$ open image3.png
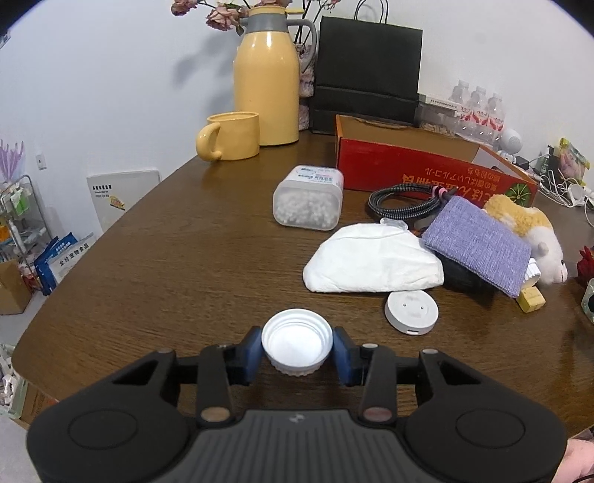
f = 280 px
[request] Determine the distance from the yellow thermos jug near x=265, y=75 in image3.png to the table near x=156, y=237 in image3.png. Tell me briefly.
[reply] Straight line: 38.2 centimeters.
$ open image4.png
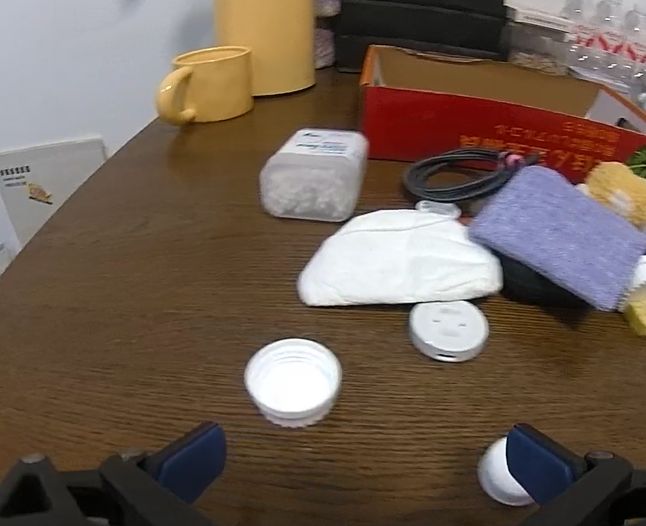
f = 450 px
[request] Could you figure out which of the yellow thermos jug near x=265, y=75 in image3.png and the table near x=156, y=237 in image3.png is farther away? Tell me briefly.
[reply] My answer is the yellow thermos jug.
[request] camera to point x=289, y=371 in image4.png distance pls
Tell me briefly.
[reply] Its depth is about 19.2 centimeters.
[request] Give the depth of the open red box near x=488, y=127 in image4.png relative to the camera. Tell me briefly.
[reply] I'd say 36.2 centimeters.
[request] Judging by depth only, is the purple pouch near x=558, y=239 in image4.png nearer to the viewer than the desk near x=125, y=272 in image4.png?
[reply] yes
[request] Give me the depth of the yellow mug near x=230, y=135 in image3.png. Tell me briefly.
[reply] Looks like 41.8 centimeters.
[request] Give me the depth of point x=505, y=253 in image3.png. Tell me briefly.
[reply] I'd estimate 18.6 centimeters.
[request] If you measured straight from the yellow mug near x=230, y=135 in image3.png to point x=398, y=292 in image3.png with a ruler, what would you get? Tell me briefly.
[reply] It's about 37.9 centimeters.
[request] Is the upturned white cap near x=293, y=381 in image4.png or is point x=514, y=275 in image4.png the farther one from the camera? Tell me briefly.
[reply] Point x=514, y=275 in image4.png, I'd say.
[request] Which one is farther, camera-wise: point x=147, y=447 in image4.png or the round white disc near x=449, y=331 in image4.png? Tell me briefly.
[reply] The round white disc near x=449, y=331 in image4.png sits farther back.
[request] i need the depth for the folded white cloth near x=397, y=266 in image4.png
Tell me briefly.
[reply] Looks like 24.9 centimeters.
